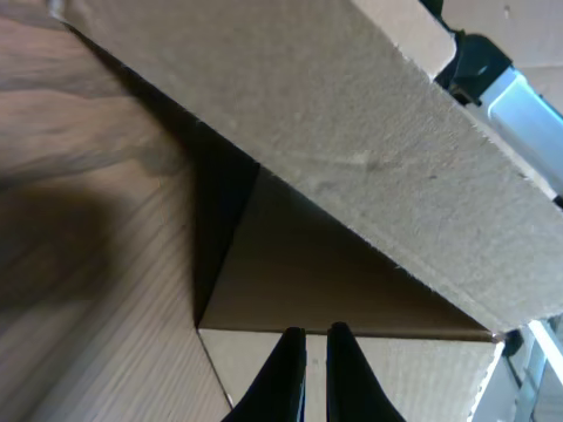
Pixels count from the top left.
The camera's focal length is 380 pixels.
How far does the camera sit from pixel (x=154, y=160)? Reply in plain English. In camera coordinates, pixel (x=154, y=160) has a depth of 110 mm.
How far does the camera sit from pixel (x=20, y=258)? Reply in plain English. In camera coordinates, pixel (x=20, y=258) has a depth of 68 mm.
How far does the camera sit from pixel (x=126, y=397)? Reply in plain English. In camera coordinates, pixel (x=126, y=397) has a depth of 96 mm.
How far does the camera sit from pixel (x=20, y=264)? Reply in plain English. In camera coordinates, pixel (x=20, y=264) has a depth of 68 mm.
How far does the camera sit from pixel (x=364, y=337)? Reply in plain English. In camera coordinates, pixel (x=364, y=337) has a depth of 120 mm.
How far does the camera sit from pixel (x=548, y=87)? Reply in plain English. In camera coordinates, pixel (x=548, y=87) has a depth of 806 mm.
